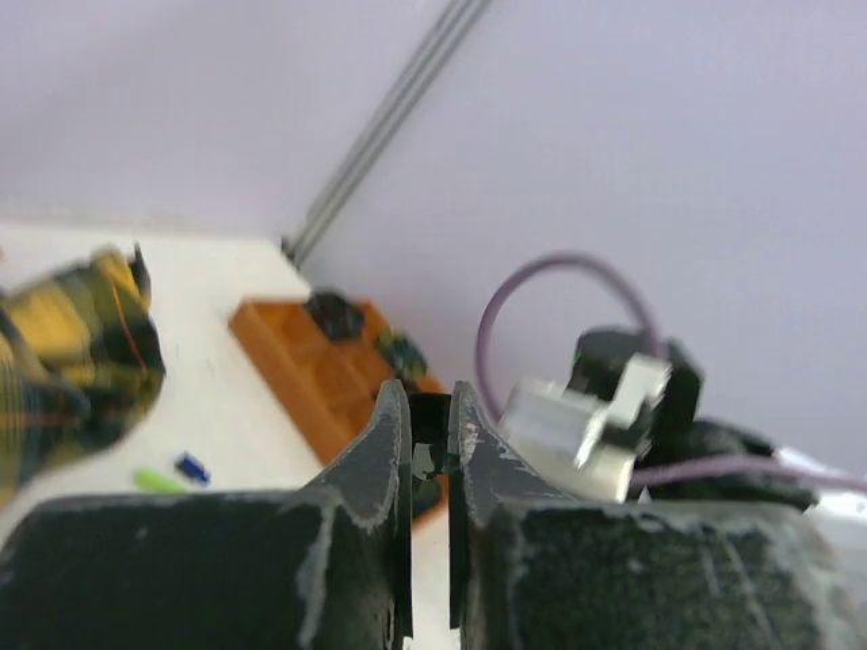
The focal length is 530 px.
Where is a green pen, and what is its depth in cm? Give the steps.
Location: (149, 480)
Endpoints: (134, 477), (179, 484)
Apparent size = sqrt((179 - 134)**2 + (484 - 477)**2) = 46 px
True size ~ 3.7 cm
Distance from the camera = focal length * true size / apparent size = 530 * 3.7 / 46 = 42.6 cm
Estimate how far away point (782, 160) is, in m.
0.633
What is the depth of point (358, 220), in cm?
90.7
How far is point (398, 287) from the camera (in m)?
0.881
